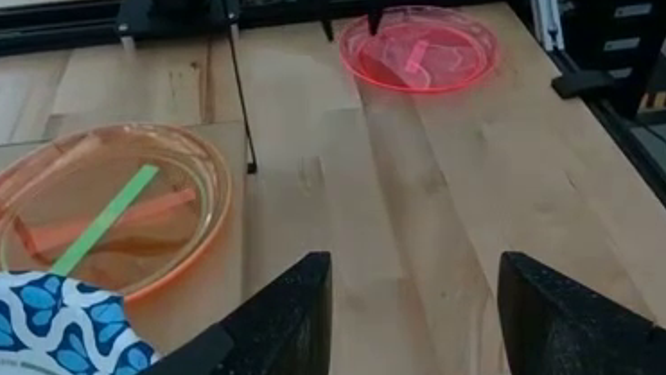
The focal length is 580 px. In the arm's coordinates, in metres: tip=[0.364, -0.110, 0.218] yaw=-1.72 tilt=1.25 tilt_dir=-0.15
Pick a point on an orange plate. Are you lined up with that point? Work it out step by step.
Orange plate: pixel (131, 156)
Going straight down, the gripper lands: below the image
Error right in the image: about -0.173 m
Error up in the image: about 0.240 m
Image right, in the arm's axes = (cos(yaw), sin(yaw)) = (cos(-1.72), sin(-1.72)) = (-0.149, -0.989)
Image up, in the arm's axes = (-sin(yaw), cos(yaw)) = (0.989, -0.149)
Move = error right * image right + error up * image up = -0.173 * (-0.149, -0.989) + 0.240 * (0.989, -0.149) = (0.263, 0.135) m
New position = tip + move = (0.364, -0.110) + (0.263, 0.135) = (0.627, 0.025) m
Distance to move = sqrt(0.263^2 + 0.135^2) = 0.296 m
Lined up (within 0.02 m)? 0.296 >= 0.02, so no
